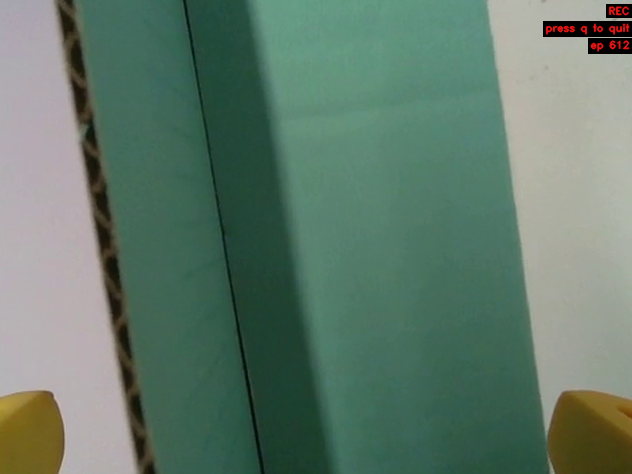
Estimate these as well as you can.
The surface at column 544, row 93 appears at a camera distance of 22.0 cm.
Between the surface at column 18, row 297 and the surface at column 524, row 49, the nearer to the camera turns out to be the surface at column 524, row 49.
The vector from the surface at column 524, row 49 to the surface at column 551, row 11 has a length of 1.8 cm.
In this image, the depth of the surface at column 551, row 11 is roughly 22.2 cm.
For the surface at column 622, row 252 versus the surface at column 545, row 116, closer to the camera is the surface at column 622, row 252.
